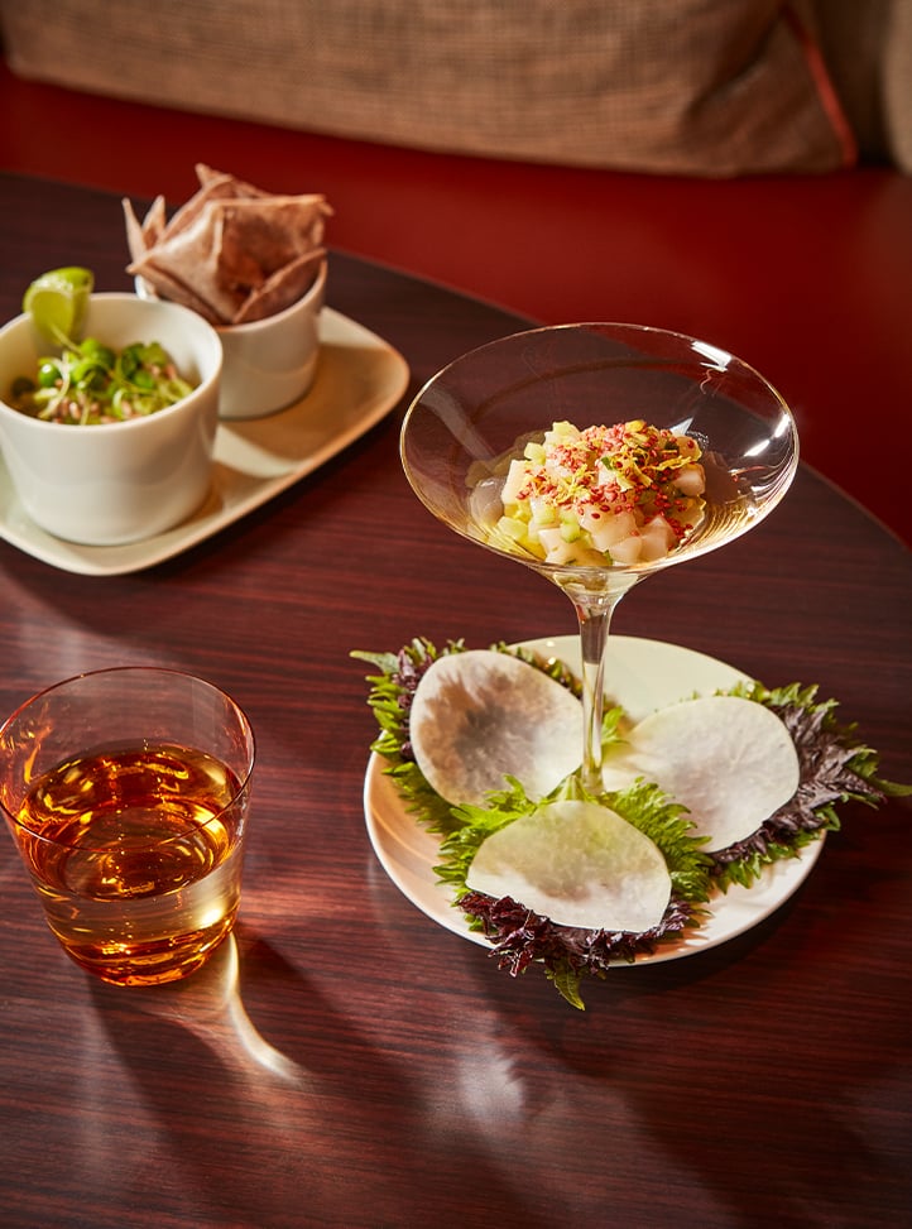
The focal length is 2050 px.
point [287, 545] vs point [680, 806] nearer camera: point [680, 806]
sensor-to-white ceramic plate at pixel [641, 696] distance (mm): 731
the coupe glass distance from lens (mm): 701
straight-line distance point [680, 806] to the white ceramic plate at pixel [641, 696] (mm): 64
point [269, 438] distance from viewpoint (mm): 882
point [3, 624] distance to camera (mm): 781
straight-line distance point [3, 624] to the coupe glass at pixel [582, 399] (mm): 243
